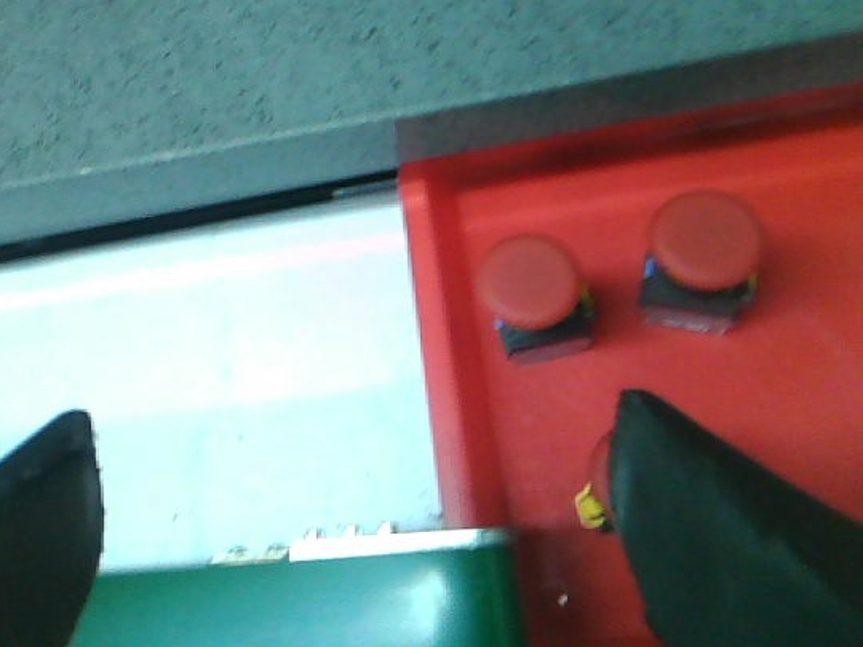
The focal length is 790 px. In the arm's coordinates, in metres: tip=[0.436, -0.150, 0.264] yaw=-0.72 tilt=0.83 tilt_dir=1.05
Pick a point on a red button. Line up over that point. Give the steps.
Red button: at (528, 280)
Spot straight below the gripper: (477, 552)
Error right in the image ~ 0.027 m
Error up in the image ~ 0.092 m
Image right, in the arm's axes = (cos(yaw), sin(yaw)) = (cos(-0.72), sin(-0.72)) = (0.752, -0.659)
Image up, in the arm's axes = (-sin(yaw), cos(yaw)) = (0.659, 0.752)
Move = error right * image right + error up * image up = 0.027 * (0.752, -0.659) + 0.092 * (0.659, 0.752) = (0.081, 0.051) m
Goal = tip + move = (0.436, -0.150) + (0.081, 0.051) = (0.517, -0.099) m
Distance to move = sqrt(0.081**2 + 0.051**2) = 0.096 m
Lined up before moving (within 0.02 m)? 0.096 >= 0.02, so no
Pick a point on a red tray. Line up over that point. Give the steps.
Red tray: at (775, 384)
Spot straight below the gripper: (477, 552)
Error right in the image ~ 0.120 m
Error up in the image ~ 0.064 m
Image right, in the arm's axes = (cos(yaw), sin(yaw)) = (cos(-0.72), sin(-0.72)) = (0.752, -0.659)
Image up, in the arm's axes = (-sin(yaw), cos(yaw)) = (0.659, 0.752)
Move = error right * image right + error up * image up = 0.120 * (0.752, -0.659) + 0.064 * (0.659, 0.752) = (0.132, -0.031) m
Goal = tip + move = (0.436, -0.150) + (0.132, -0.031) = (0.568, -0.181) m
Distance to move = sqrt(0.132**2 + (-0.031)**2) = 0.136 m
Lined up before moving (within 0.02 m)? 0.136 >= 0.02, so no
